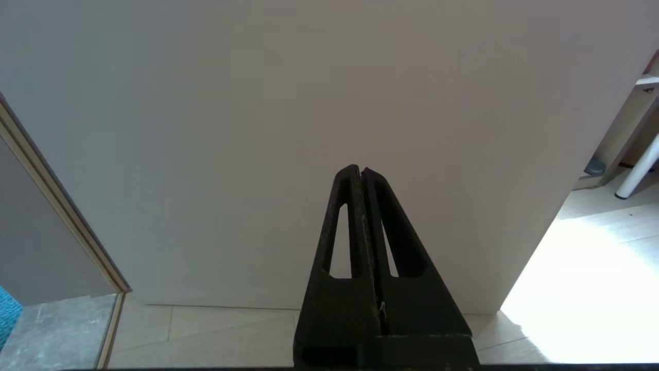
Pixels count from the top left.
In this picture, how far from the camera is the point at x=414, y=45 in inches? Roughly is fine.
approx. 18 in
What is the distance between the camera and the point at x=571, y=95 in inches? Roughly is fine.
approx. 19 in
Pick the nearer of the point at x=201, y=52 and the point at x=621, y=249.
the point at x=201, y=52
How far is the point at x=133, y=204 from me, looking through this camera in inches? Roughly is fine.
approx. 25 in
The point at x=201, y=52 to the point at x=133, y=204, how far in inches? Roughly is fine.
approx. 14 in
